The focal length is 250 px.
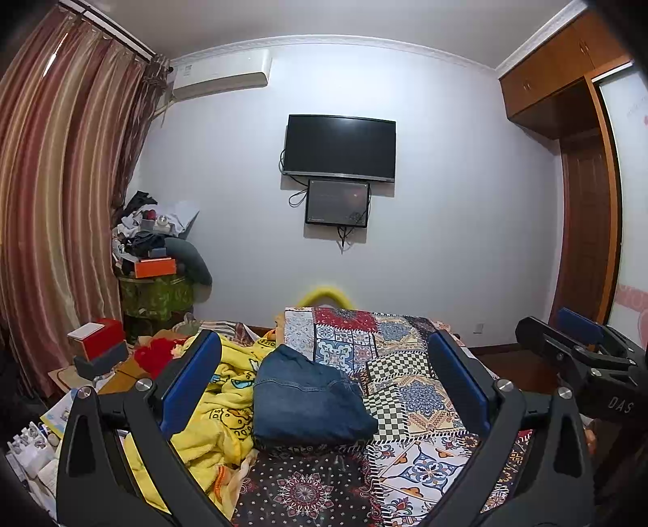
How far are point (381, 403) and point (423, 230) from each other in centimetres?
133.3

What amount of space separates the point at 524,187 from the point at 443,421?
202.2 centimetres

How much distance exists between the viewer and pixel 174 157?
1.559 meters

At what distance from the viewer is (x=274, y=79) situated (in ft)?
4.780

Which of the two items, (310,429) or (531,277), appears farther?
(531,277)

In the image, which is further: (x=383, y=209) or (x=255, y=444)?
(x=383, y=209)

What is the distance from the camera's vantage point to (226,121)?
59.67 inches

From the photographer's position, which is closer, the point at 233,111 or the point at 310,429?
the point at 310,429

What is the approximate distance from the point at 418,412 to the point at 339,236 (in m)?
1.270

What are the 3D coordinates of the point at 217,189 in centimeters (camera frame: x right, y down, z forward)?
(-75.6, -50.8, 159.2)

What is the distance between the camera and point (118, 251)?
1242mm

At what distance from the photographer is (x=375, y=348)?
80.3 cm

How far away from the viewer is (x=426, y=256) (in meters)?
1.624

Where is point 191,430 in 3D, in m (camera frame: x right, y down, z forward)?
(-0.260, 0.331, 0.353)

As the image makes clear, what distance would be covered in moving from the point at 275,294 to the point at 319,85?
1.533 m

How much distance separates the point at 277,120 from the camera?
4.955 feet

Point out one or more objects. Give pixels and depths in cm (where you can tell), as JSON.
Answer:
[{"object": "crumpled yellow blanket", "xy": [210, 410], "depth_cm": 44.0}, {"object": "wooden wardrobe", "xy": [587, 203]}, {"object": "striped curtains", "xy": [52, 203]}, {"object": "patchwork bedspread", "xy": [409, 389], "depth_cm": 54.3}, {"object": "cluttered side stand", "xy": [155, 284], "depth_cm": 122.1}, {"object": "TV", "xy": [339, 148], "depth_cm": 147.0}]

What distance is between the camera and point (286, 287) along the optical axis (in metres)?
1.682
